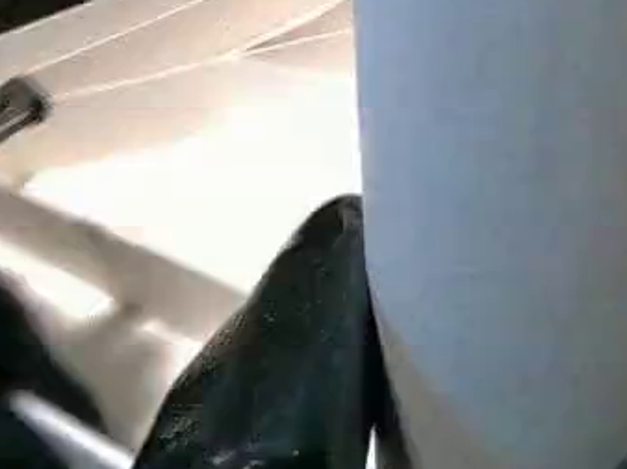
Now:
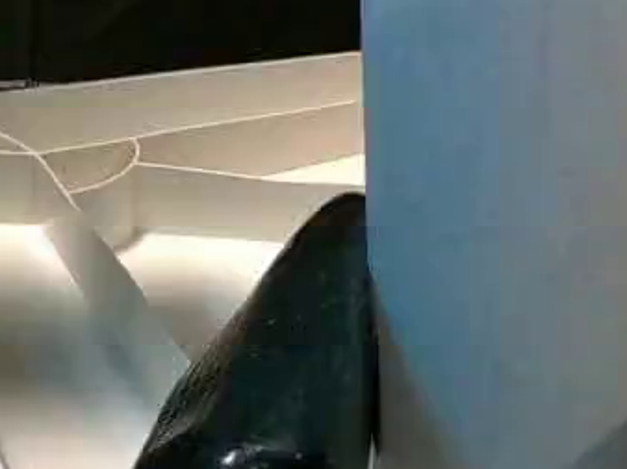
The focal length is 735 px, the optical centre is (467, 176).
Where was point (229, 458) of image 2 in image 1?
on the gripper
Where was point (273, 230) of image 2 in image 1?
[186, 125]
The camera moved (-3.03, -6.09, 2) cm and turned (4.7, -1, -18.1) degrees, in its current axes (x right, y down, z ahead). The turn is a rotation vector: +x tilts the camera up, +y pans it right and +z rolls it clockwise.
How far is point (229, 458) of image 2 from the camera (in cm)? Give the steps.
Same point in image 1: it moves with the camera, so can't triangulate
Depth by eye ≈ 5.8 cm
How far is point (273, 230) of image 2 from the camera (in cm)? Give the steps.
Same point in image 1: (186, 125)
Lens distortion: small
Corrected for the turn = (186, 125) rotated by (-4.7, 1, 18.1) degrees = (222, 103)
Disparity in y = 103 - 230 = -127 px
Pixels from centre = 103 - 176 = -73 px
Depth = (focal length × move down - pixels from centre × move ahead) / disparity = (735 × (-6.09) - (-73) × 2) / (-127) = (-4476.15 - (-146)) / (-127) = -4330.15 / (-127) = 34.1 cm
